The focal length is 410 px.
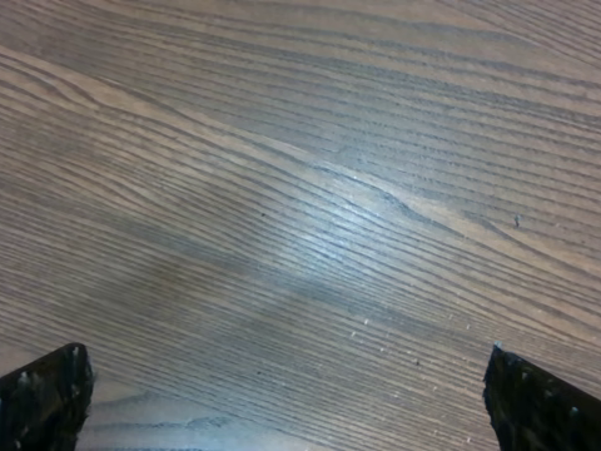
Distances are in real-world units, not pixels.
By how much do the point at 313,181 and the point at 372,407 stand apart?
14.1 cm

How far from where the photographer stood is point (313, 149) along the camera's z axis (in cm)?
24.7

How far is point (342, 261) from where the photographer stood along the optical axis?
0.246 metres

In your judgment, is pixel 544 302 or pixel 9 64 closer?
pixel 9 64

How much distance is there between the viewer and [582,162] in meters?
0.264

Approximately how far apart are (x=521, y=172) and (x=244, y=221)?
17.8 centimetres

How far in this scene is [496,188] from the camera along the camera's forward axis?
0.845 feet

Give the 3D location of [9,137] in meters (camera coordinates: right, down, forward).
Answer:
(-0.168, -0.051, 0.230)

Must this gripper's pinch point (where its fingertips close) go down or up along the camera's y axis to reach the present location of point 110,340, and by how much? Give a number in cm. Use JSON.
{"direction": "down", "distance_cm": 3.2}

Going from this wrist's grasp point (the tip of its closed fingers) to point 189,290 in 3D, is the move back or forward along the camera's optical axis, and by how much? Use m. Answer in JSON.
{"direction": "forward", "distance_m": 0.142}

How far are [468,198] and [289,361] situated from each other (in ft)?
0.488

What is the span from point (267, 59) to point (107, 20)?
97mm

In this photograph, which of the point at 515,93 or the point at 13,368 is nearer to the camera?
the point at 13,368

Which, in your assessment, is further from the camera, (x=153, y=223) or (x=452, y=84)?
(x=452, y=84)

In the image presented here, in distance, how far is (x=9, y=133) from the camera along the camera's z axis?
0.230 m

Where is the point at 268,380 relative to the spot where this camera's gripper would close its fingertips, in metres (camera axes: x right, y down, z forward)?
(-0.017, 0.057, 0.144)

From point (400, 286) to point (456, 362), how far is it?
59 mm

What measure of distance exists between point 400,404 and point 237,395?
98 mm

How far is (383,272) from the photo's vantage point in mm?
248

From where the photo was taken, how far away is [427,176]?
25.3 cm

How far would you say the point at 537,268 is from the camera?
258 millimetres

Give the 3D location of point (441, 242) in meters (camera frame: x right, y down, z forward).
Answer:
(0.087, 0.010, 0.253)

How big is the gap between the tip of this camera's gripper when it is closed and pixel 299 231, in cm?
15.2

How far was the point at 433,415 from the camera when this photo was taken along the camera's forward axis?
9.77 inches

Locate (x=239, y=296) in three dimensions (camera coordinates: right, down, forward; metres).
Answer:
(-0.036, 0.042, 0.239)
